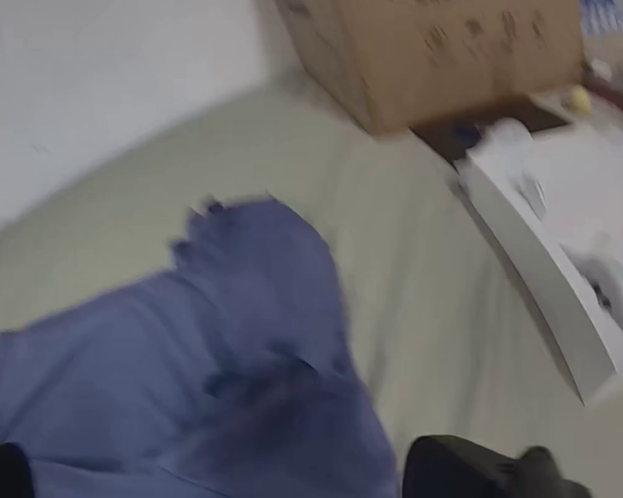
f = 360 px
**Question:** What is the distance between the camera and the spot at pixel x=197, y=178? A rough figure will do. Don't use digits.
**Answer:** seventy-one centimetres

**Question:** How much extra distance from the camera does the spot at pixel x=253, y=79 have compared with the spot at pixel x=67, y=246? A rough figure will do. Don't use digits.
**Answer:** thirty-five centimetres

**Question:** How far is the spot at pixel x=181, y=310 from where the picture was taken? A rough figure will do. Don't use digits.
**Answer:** forty-three centimetres

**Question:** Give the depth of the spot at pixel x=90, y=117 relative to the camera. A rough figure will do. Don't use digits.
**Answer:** ninety-seven centimetres

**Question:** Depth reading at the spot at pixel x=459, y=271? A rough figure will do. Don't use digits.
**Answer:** thirty-eight centimetres

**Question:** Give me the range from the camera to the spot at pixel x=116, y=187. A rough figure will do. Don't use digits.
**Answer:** eighty-five centimetres

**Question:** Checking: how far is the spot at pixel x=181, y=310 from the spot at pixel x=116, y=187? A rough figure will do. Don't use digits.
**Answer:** sixty centimetres

